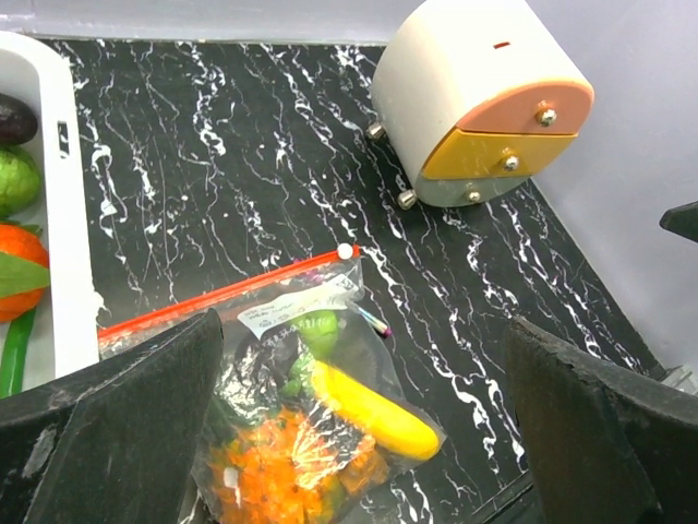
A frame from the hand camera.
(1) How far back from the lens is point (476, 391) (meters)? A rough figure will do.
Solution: 0.57 m
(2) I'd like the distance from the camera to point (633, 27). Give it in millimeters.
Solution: 689 mm
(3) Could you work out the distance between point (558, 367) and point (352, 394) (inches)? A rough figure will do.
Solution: 13 in
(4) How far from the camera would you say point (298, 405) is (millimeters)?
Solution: 389 mm
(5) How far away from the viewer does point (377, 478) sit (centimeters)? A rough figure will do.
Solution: 40 cm
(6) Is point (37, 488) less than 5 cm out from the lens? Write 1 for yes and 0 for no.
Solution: 0
